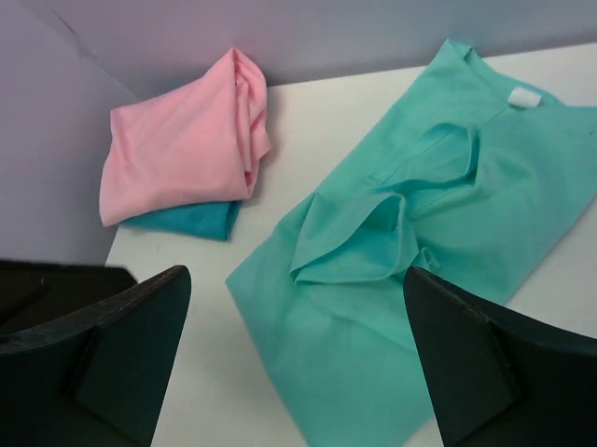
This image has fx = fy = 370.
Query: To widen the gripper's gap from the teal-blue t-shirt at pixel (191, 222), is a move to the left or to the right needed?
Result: right
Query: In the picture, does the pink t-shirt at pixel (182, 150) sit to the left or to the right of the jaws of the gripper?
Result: left
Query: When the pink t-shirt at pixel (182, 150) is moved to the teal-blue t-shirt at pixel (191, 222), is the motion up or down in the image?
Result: down
